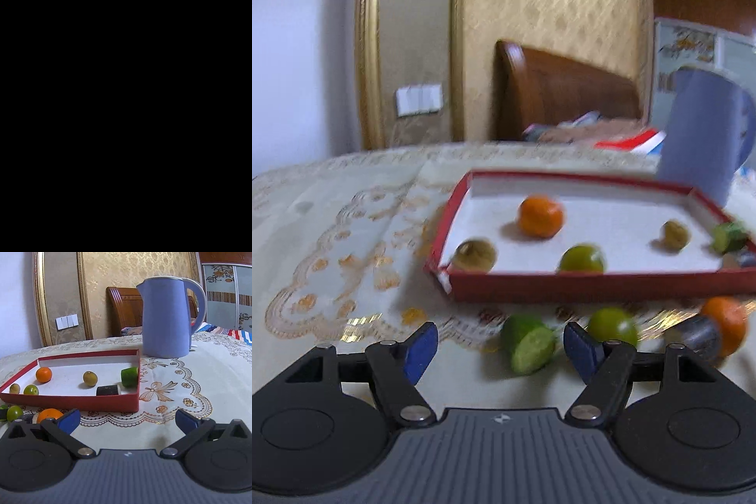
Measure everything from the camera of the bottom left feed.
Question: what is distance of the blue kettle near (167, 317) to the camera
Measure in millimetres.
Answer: Looks like 349 millimetres.

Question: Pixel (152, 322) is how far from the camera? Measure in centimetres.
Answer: 37.3 centimetres from the camera.

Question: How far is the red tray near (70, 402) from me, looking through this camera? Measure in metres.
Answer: The depth is 0.211 metres.

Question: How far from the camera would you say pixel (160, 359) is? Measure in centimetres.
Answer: Somewhere near 38.3 centimetres.

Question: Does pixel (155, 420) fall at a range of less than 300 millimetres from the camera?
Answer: yes

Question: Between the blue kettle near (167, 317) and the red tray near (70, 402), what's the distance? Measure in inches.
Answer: Around 12.2 inches, point to point.

